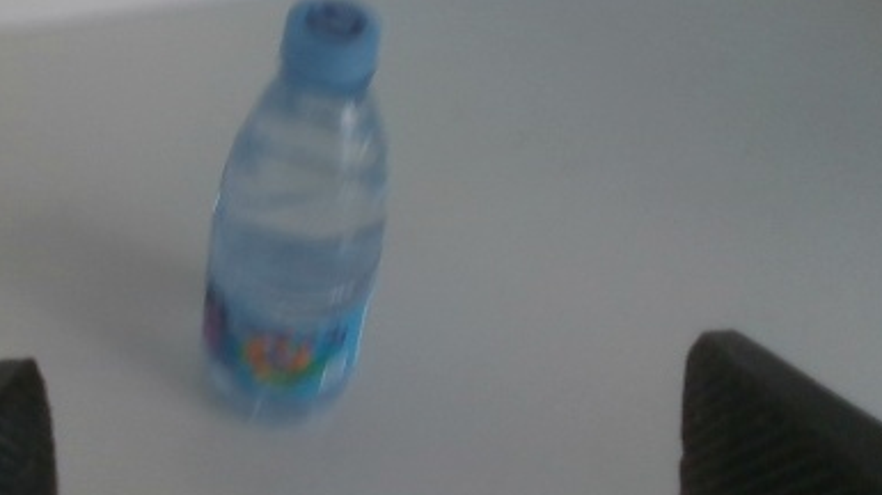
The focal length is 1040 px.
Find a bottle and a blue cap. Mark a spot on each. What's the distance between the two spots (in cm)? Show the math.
Bottle: pixel (301, 310), depth ≈ 37.1 cm
Blue cap: pixel (331, 35), depth ≈ 31.9 cm
Offset in the image plane ≈ 9.3 cm
Depth offset = 37.1 - 31.9 = 5.2 cm
Straight-line distance = sqrt(offset in the image plane^2 + depth offset^2) = sqrt(9.3^2 + 5.2^2) = 10.7 cm
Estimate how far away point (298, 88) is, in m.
0.33
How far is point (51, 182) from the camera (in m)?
0.50
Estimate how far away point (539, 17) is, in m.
0.68
